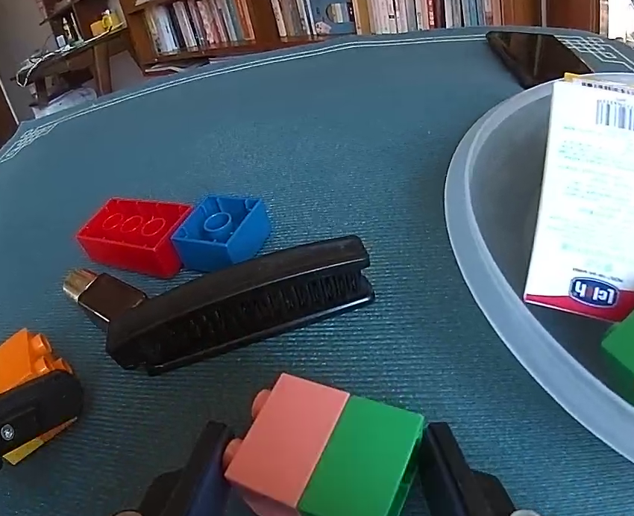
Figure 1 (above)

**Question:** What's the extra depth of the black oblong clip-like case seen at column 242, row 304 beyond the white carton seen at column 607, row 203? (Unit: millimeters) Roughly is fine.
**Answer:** 35

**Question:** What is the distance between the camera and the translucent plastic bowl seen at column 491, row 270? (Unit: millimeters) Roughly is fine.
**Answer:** 124

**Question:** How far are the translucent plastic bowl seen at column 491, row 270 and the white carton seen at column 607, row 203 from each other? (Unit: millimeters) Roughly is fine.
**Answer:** 45

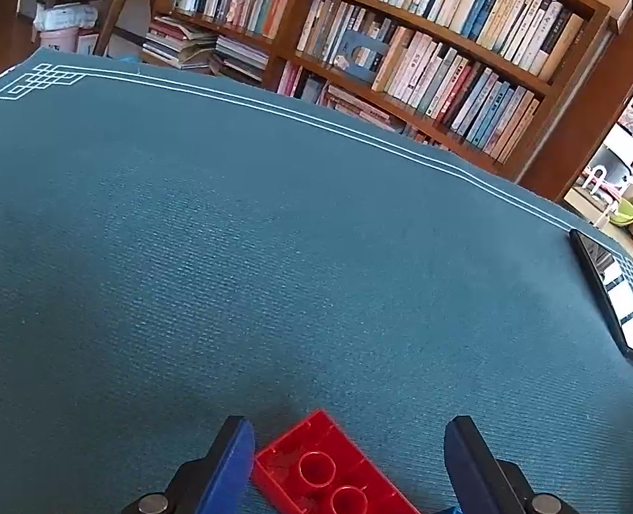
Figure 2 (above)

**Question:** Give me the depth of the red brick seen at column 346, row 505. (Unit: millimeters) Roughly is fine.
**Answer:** 111

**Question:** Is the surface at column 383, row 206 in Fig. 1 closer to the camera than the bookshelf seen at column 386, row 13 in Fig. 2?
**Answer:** Yes.

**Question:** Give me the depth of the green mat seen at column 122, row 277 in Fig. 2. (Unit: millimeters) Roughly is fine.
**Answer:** 173

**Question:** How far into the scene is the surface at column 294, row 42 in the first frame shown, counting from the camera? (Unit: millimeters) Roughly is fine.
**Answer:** 1294

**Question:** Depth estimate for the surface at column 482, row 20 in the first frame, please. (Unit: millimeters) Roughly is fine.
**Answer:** 929

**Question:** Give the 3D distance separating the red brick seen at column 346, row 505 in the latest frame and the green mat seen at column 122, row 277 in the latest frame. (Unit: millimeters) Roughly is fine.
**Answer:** 137

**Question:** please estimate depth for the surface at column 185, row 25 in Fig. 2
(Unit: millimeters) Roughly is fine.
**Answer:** 1386

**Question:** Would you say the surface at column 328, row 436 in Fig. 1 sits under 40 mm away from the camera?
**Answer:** No.

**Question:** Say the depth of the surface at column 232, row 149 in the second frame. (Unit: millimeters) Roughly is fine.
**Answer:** 278

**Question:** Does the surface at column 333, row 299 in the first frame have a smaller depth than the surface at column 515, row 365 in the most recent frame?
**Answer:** Yes.

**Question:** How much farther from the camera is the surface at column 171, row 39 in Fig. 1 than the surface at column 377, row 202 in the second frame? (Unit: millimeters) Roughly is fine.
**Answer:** 1397

